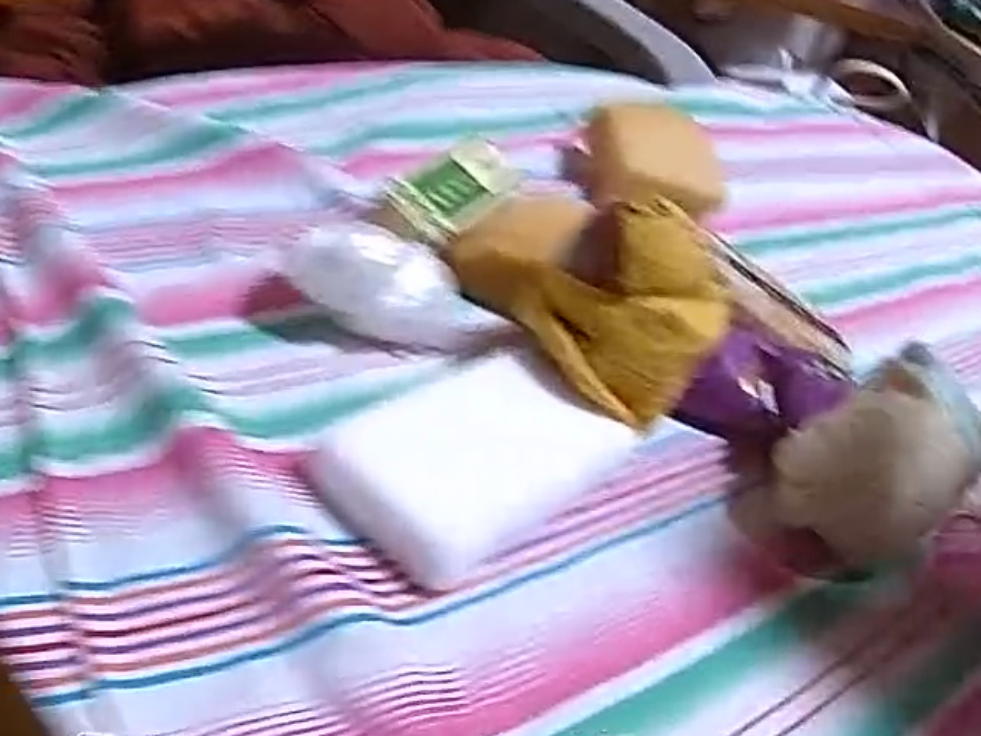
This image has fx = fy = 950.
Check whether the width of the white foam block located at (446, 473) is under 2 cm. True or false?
false
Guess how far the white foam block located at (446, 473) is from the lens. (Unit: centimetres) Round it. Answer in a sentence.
The distance from the camera to the white foam block located at (446, 473) is 27 cm.
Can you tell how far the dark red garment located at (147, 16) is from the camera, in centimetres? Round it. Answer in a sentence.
In this image, the depth of the dark red garment located at (147, 16) is roughly 64 cm.
